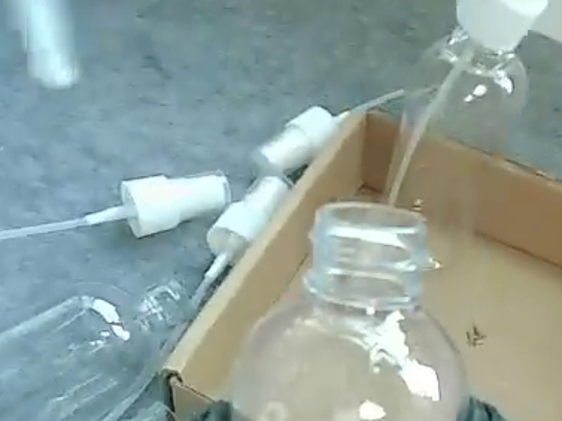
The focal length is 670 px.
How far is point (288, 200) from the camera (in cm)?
24.4
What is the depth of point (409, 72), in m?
0.380
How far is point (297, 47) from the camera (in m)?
0.378
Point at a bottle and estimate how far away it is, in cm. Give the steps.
Pixel: (467, 87)
Edge pixels: (418, 63), (524, 106)
Apparent size = sqrt((524 - 418)**2 + (106 - 63)**2) = 114 px
Physical size ~ 4.0 cm
Distance = focal length * physical size / apparent size = 670 * 4.0 / 114 = 23.5 cm
